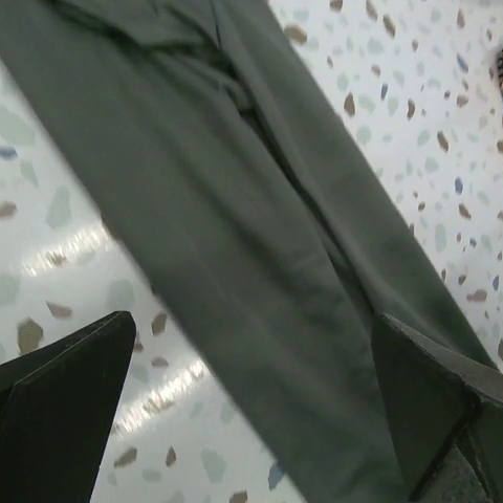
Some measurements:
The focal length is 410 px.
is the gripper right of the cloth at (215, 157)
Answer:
yes
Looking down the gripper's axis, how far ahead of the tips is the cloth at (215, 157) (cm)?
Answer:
15.1 cm
